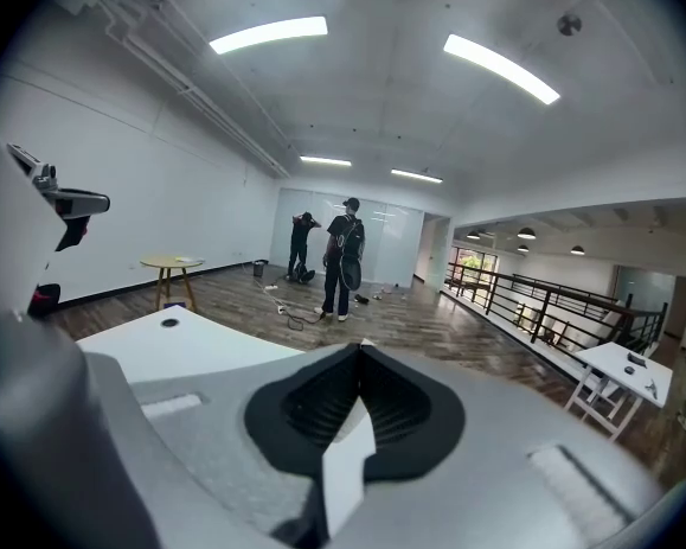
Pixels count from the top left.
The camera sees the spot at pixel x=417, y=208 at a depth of 13 feet.
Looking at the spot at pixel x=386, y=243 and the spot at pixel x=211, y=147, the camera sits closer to the spot at pixel x=211, y=147.
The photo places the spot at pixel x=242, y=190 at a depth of 11 feet.
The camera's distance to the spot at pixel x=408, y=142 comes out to 10 feet.
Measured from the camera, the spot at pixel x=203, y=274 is 10 feet away.
